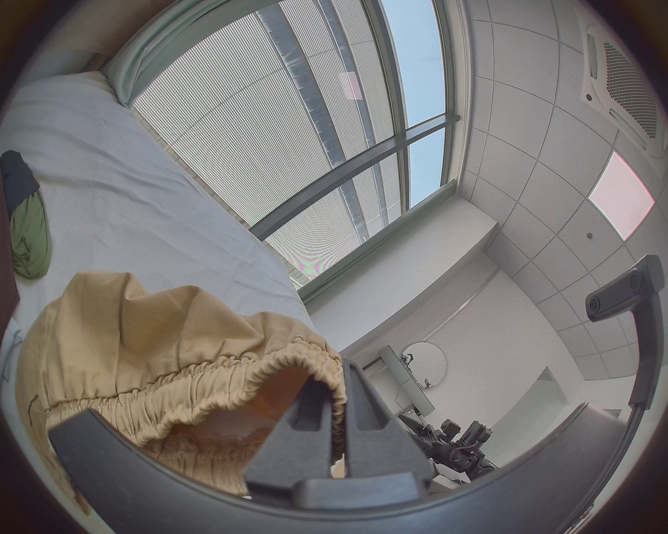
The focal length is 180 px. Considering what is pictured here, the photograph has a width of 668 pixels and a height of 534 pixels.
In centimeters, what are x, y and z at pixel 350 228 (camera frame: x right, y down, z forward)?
(17.6, -43.5, 195.7)

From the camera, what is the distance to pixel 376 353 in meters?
2.371

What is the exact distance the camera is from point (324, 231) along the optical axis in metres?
1.778

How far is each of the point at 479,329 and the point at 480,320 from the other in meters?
0.130

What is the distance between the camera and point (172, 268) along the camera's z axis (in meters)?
0.397

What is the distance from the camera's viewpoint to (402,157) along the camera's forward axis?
1585 mm

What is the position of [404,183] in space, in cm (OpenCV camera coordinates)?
(80.4, -96.6, 188.1)

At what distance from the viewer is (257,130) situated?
3.028 feet

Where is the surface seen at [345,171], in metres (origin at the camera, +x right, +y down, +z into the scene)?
(0.098, -0.821, 1.422)

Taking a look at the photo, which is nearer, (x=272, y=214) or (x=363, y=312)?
(x=272, y=214)

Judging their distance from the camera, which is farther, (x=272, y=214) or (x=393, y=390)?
(x=393, y=390)

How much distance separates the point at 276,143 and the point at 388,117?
1051 millimetres

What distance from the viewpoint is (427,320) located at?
93.01 inches

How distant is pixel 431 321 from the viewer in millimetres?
2340

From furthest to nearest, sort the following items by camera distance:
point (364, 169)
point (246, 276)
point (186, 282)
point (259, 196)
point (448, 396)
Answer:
point (448, 396)
point (364, 169)
point (259, 196)
point (246, 276)
point (186, 282)

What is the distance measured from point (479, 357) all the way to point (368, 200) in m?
2.605

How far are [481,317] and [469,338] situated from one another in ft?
1.159

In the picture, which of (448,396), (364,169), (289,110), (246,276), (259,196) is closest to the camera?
(246,276)

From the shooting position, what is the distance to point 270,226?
1407mm

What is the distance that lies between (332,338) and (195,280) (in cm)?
174.4

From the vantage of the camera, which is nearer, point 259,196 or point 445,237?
point 259,196

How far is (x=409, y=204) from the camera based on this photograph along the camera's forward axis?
2.201 m

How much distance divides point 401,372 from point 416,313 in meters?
0.893
